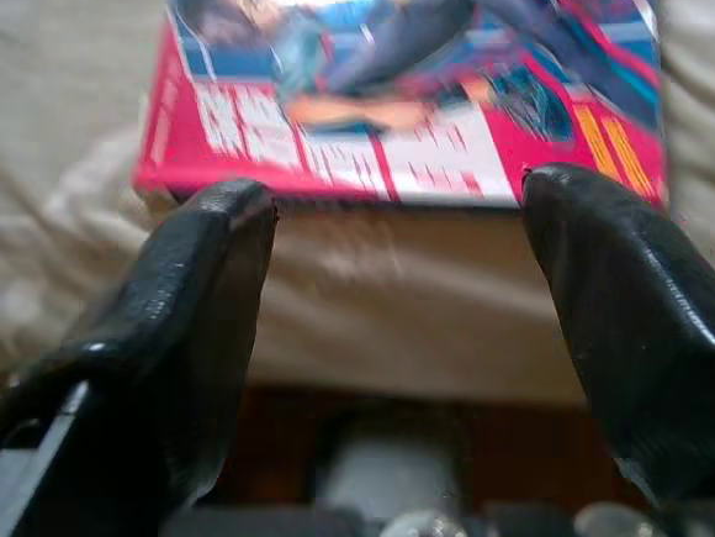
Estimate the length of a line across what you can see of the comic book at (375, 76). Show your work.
True span ≈ 20.6 cm
Opposite edges: (155, 76), (657, 76)
Span in pixels = 657 - 155 = 502 px
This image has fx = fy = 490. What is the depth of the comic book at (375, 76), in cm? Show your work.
Depth = focal length * true span / span in pixels = 490 * 20.6 / 502 = 20.1 cm
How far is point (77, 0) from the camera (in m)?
0.239
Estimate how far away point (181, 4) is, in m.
0.226
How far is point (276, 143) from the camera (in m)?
0.198
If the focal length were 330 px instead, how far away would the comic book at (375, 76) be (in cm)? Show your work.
Depth = focal length * true span / span in pixels = 330 * 20.6 / 502 = 13.5 cm
